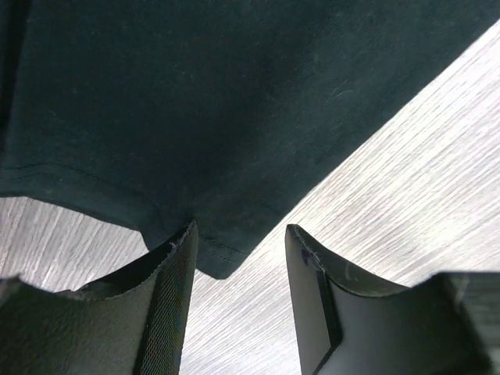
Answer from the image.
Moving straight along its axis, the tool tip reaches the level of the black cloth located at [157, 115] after 0.8 in.
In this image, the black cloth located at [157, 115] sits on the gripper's left.
